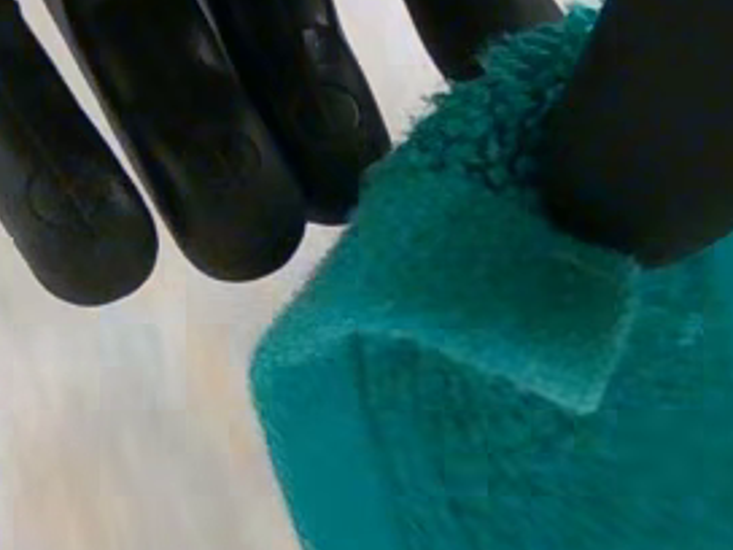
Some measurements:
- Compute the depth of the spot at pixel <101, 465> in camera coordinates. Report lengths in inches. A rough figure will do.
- 20 in.
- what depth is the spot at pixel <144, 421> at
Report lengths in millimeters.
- 511 mm.
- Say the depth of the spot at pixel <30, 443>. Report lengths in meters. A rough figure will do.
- 0.51 m.
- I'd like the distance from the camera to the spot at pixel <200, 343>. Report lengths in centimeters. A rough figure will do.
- 52 cm.
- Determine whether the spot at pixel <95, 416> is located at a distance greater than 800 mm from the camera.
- Nope.
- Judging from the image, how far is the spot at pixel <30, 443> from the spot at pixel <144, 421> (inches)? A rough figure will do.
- 2 in.
